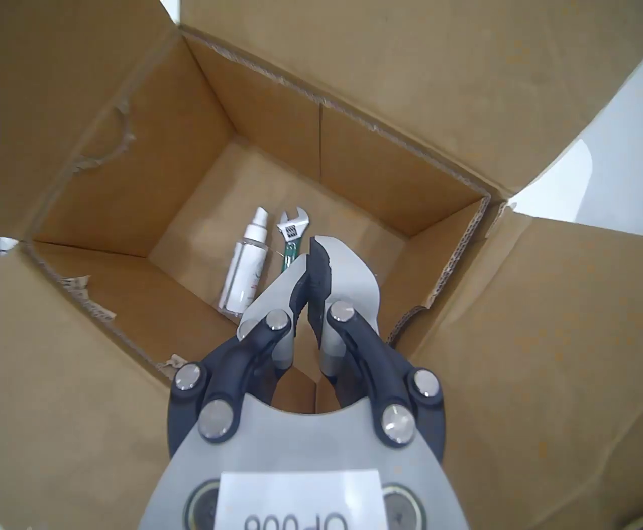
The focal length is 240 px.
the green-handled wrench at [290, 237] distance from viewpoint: 322 mm
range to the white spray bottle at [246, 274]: 293 mm
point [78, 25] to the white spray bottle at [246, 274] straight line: 248 mm
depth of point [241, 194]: 336 mm
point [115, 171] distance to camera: 227 mm
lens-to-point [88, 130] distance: 185 mm
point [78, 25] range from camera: 139 mm
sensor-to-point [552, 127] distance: 127 mm
